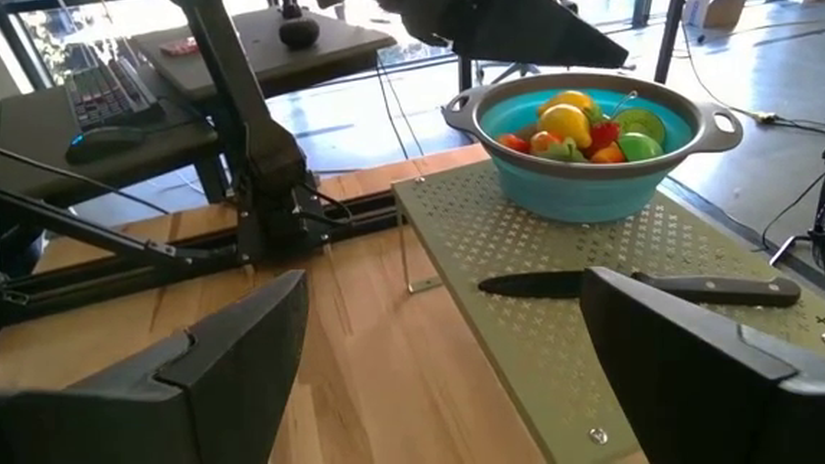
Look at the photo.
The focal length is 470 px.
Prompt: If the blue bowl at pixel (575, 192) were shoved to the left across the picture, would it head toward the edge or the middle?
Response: the middle

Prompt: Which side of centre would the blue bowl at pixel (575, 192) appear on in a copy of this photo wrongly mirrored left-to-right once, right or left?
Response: left

